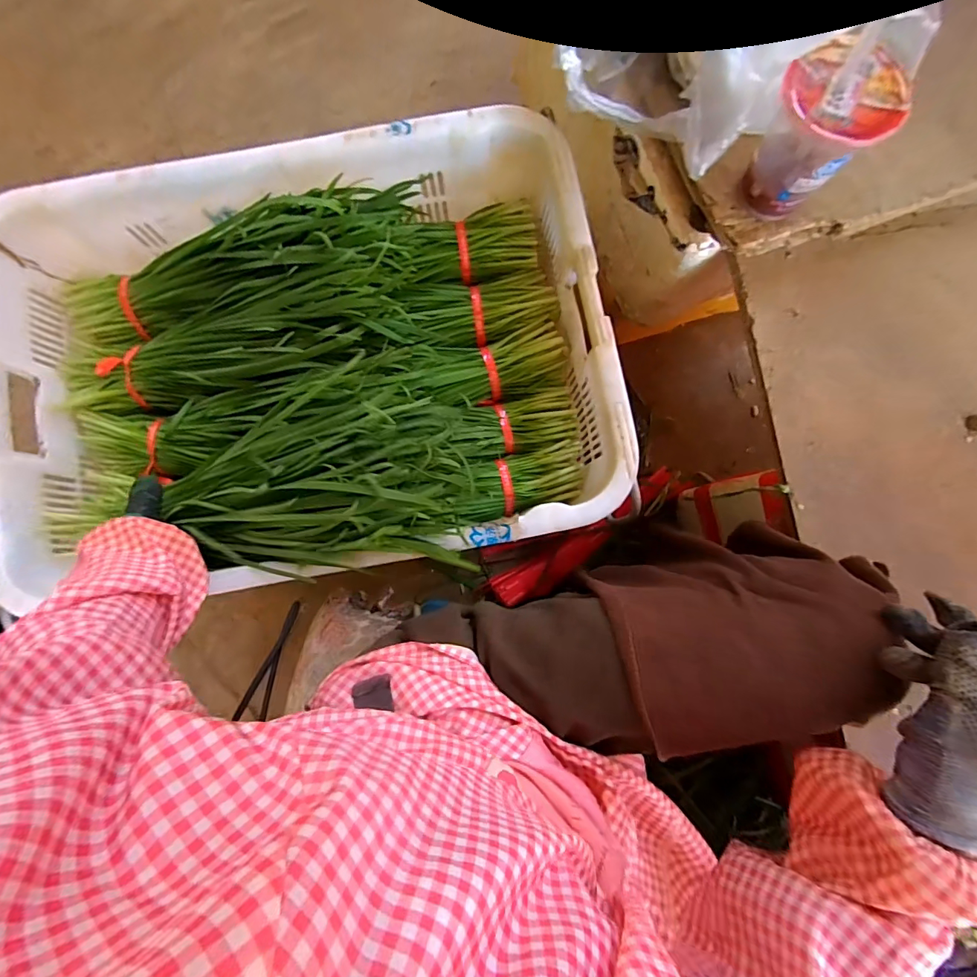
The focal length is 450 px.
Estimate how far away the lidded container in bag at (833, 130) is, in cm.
35.9
